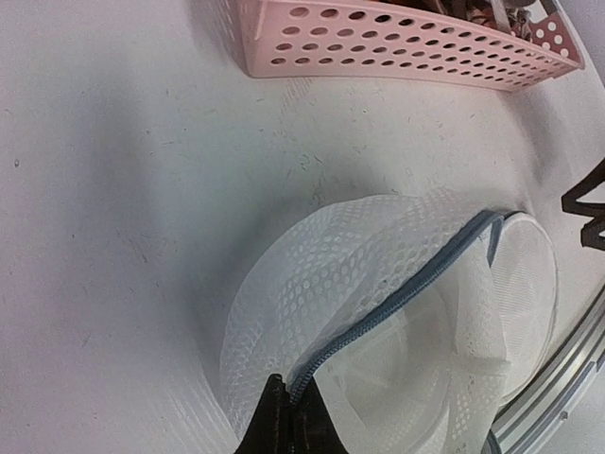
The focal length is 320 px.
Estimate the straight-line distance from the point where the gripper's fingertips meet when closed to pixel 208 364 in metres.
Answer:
0.093

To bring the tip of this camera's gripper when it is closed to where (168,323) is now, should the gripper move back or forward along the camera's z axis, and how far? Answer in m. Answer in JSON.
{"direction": "forward", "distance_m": 0.071}

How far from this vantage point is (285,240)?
17.7 centimetres

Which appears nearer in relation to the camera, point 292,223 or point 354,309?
point 354,309

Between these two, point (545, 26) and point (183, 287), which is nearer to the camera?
point (183, 287)

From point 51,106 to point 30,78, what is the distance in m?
0.035

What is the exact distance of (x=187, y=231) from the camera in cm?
17.2

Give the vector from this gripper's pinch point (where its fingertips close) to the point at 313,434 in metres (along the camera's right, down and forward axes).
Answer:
(0.005, -0.005, -0.032)

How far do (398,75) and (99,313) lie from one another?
24.9 cm

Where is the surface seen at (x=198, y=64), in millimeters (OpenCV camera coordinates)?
(-61, -100, 183)

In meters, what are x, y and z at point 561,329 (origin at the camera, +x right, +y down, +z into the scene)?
(0.279, 0.112, 0.243)

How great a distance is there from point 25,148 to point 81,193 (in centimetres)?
5.6

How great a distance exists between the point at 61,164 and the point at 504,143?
338 millimetres

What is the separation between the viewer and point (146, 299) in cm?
16.3

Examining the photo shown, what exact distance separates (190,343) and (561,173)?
377mm

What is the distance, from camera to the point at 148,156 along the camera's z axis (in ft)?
0.560

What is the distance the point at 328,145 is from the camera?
7.78 inches

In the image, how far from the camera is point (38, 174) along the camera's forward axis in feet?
0.500

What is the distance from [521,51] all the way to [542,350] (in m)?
0.264

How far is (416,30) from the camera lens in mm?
147

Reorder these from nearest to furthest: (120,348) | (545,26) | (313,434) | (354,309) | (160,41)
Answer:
(313,434) < (354,309) < (120,348) < (160,41) < (545,26)

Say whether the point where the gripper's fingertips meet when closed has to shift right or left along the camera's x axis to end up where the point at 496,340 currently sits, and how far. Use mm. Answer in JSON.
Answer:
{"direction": "right", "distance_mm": 112}

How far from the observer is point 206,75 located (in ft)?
0.602

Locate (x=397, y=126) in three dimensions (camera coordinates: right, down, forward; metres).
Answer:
(0.072, -0.067, 0.212)

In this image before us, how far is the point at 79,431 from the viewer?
0.141 m

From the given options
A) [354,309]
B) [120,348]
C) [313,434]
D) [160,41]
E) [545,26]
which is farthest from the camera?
[545,26]

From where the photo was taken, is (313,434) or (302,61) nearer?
(313,434)
